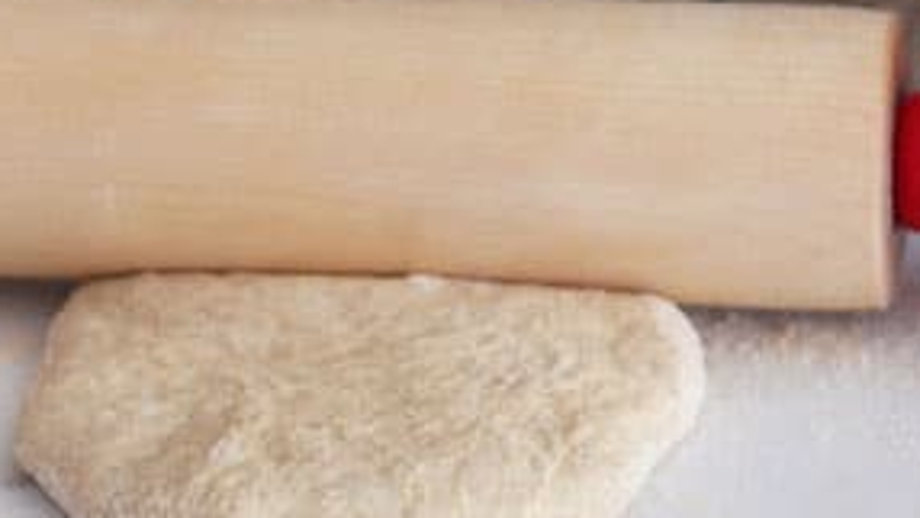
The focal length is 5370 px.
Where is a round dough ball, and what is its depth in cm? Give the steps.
Pixel: (352, 416)
Edges: (24, 423), (699, 410)
Apparent size = √((699 − 24)² + (423 − 410)²) = 675 px
True size ≈ 14.3 cm
Depth = focal length × true size ÷ apparent size = 5370 × 14.3 ÷ 675 = 113.8 cm
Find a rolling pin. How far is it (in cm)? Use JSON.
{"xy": [336, 130], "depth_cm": 120.2}
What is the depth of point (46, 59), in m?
1.23
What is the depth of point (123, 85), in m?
1.22
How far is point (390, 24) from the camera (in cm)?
122.0
